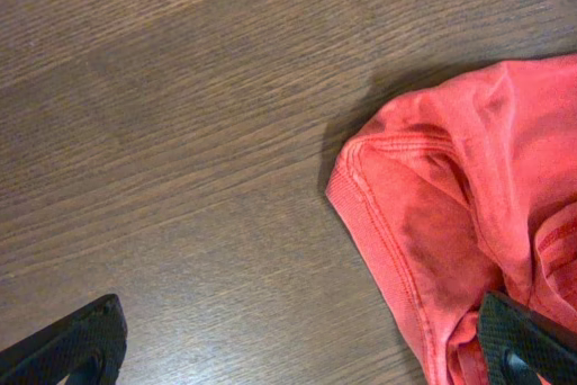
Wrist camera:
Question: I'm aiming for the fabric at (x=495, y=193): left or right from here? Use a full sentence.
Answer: To center on the fabric at (x=495, y=193), the arm must translate right.

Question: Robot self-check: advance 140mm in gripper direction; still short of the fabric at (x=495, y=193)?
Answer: no

